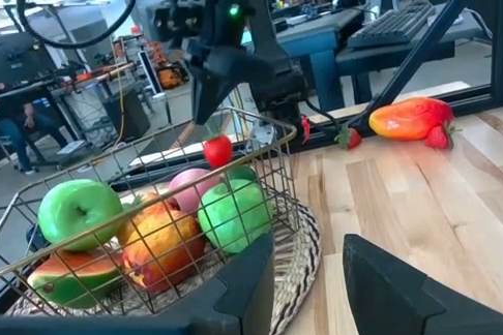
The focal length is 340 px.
**Question:** The small red strawberry at column 349, row 139 is the destination. Which way should the basket at column 137, row 269 be pushed: left or right?
**Answer:** Right

**Question:** Benchmarked against the basket at column 137, row 269, is the orange-red toy pepper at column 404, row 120 farther or closer from the viewer's standpoint?
**Answer:** Farther

**Question:** Relative position in the image: is the basket at column 137, row 269 right or left of the orange-red toy pepper?
**Answer:** Left

**Question:** Does the orange-red toy pepper stay within the width that fits between gripper fingers opened to 140 mm? Return a boolean.
**Answer:** True

**Question:** is the small red strawberry at column 349, row 139 farther from the camera than the basket at column 137, row 269 or closer? one word please
**Answer:** Farther

**Question:** Which way in the image, up or down, should the robot move the basket at column 137, row 269 to put it at the small red strawberry at column 349, row 139?
**Answer:** Up

**Question:** To place the orange-red toy pepper at the basket at column 137, row 269, would a person move it down or up in the picture?
**Answer:** Down

